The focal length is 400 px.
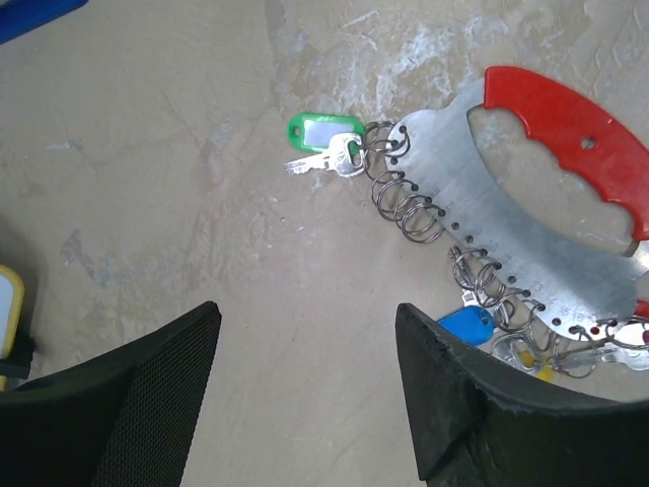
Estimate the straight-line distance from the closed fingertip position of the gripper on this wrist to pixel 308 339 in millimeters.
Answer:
118

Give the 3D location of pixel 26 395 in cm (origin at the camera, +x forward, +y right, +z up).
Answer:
(6.1, -4.8, -2.3)

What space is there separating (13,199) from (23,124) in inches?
2.67

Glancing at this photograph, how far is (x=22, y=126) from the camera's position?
32.5 cm

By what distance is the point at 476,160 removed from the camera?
0.205 m

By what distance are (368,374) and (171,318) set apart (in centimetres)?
15.6

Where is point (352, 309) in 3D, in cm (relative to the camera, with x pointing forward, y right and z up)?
(24.6, 1.4, -3.9)

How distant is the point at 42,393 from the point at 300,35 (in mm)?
224

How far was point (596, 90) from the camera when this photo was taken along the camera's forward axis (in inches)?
7.22

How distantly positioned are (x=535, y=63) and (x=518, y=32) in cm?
1.7

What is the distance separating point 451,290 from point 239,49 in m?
0.195

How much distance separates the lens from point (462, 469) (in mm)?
77

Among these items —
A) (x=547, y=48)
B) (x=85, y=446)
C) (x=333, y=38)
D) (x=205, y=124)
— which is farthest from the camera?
(x=205, y=124)

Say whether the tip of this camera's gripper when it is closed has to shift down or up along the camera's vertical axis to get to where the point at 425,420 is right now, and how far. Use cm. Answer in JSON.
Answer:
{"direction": "down", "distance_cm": 2.2}

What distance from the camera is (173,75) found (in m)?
0.264

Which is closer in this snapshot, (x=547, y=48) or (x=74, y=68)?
(x=547, y=48)

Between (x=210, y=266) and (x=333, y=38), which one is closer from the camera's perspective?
(x=333, y=38)

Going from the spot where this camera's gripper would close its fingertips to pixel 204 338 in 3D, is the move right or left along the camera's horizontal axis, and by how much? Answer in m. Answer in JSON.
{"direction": "left", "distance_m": 0.032}

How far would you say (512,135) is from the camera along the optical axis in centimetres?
19.9

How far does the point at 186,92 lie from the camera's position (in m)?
0.263

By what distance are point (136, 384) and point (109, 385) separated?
1.0 centimetres

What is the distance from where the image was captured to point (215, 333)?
0.456 ft

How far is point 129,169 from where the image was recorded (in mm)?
292

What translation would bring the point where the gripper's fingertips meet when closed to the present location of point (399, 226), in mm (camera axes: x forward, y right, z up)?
(74, 47, 36)

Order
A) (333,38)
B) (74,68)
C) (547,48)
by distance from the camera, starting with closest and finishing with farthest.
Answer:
(547,48) → (333,38) → (74,68)

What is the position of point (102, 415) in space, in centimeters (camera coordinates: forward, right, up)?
(6.9, -4.0, -3.0)

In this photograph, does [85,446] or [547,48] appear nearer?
[85,446]
